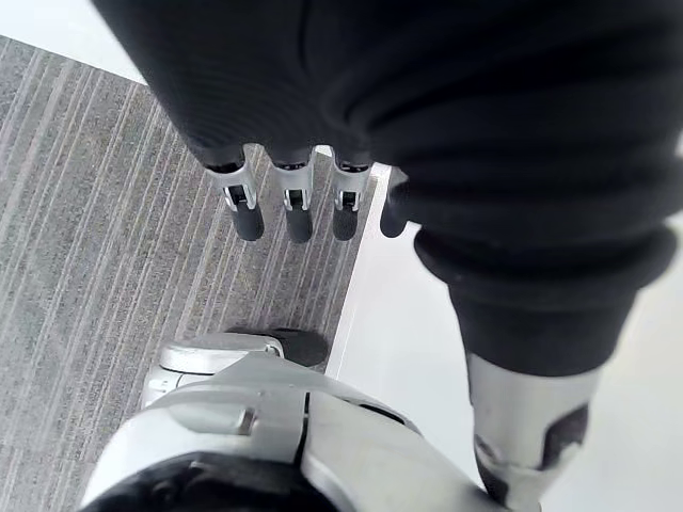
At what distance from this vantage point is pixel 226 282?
536 mm

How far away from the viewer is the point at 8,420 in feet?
1.494

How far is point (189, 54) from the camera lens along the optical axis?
5.6cm

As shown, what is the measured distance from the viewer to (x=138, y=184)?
0.512 meters

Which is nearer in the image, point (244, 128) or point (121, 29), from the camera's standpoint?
point (121, 29)

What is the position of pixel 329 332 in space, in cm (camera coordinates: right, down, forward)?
(-3.8, 12.1, 57.5)

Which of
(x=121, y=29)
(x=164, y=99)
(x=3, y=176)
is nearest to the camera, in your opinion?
(x=121, y=29)

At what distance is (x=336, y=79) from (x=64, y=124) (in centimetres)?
64.7

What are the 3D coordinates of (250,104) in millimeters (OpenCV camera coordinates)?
(-20, -32, 64)

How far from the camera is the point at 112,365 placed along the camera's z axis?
495mm

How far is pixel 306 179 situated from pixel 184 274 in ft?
1.425

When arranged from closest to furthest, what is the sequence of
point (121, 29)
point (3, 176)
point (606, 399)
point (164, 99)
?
point (121, 29)
point (164, 99)
point (606, 399)
point (3, 176)

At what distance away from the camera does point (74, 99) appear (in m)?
0.497

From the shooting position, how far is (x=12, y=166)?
18.63 inches

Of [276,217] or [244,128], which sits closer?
[244,128]

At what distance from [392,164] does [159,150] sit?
1.908 feet

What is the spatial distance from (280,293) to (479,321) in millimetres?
518

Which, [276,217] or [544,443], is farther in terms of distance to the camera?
[276,217]

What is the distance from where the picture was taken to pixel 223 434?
2.50 inches

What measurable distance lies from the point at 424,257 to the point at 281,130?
0.042 m

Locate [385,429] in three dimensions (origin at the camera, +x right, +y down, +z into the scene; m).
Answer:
(0.009, 0.042, 0.081)

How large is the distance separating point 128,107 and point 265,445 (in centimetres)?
62.8

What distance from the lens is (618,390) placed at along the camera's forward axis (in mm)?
143
